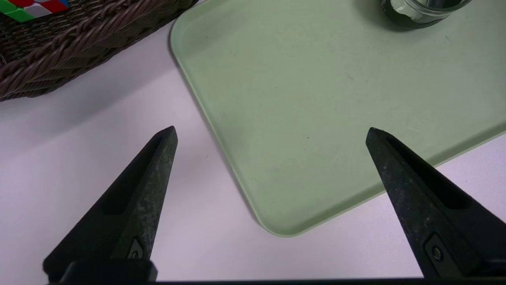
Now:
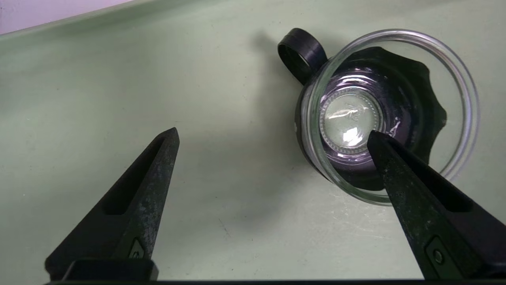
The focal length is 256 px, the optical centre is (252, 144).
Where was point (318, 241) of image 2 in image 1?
[406, 75]
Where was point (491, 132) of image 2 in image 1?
out of view
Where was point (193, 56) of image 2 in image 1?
out of view
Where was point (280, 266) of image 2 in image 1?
[387, 94]
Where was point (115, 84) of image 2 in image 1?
[274, 11]
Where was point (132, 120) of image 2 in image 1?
[287, 28]
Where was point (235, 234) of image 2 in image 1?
[356, 80]
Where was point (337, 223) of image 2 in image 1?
[414, 63]
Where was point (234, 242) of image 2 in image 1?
[357, 85]
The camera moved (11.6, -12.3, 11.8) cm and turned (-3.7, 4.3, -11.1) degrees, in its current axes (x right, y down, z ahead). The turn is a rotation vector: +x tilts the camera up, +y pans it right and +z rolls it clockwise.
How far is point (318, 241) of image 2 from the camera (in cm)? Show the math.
Match in image 1: (406, 75)
Lens distortion: small
With the camera's turn undone = (406, 75) rotated by (3.7, -4.3, 11.1) degrees = (395, 89)
Shift in y = 89 − 241 = -152 px
Pixels from centre = 89 − 144 = -55 px
Depth = (focal length × move down − pixels from centre × move ahead) ÷ shift = (256 × (-12.3) − (-55) × 11.8) ÷ (-152) = (-3148.8 − (-649)) ÷ (-152) = -2499.8 ÷ (-152) = 16.4 cm
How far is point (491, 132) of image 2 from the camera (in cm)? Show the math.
Match in image 1: out of view, so can't triangulate
Estimated depth ≈ 16.2 cm
